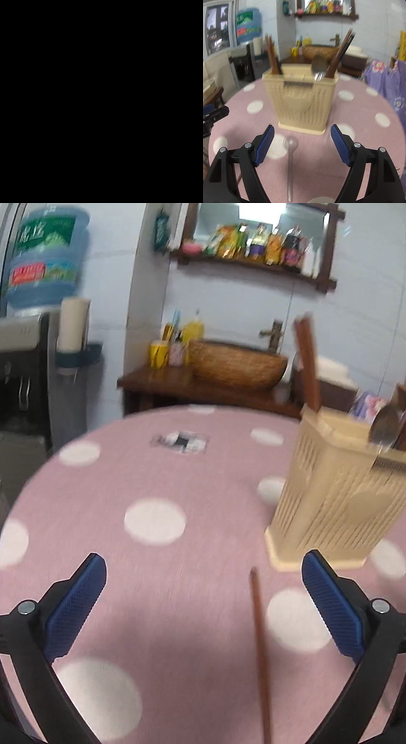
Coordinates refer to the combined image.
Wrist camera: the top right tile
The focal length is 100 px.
Is it more than 2000mm from the camera to pixel (311, 29)?
1) Yes 2) No
2
At what distance from the camera does the cream utensil holder at (302, 100) appear?
1) 334mm 2) 184mm 3) 603mm
2
Need the camera-distance difference: pixel (370, 48) minus pixel (245, 137).
1) 588mm 2) 1142mm 3) 303mm
1
